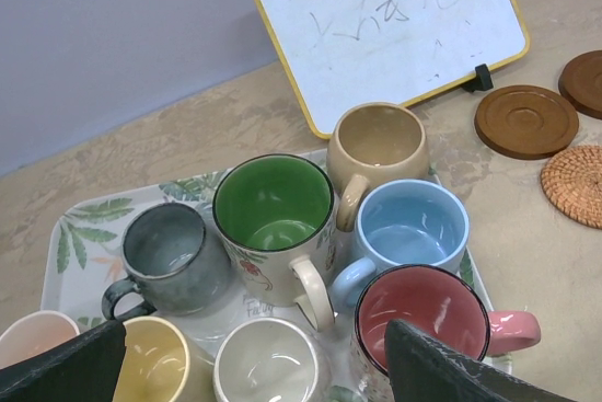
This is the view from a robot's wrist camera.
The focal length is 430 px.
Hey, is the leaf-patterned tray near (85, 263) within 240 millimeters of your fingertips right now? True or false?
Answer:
false
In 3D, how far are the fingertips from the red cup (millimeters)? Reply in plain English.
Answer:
Straight-line range from the fingertips to the red cup: 208 millimeters.
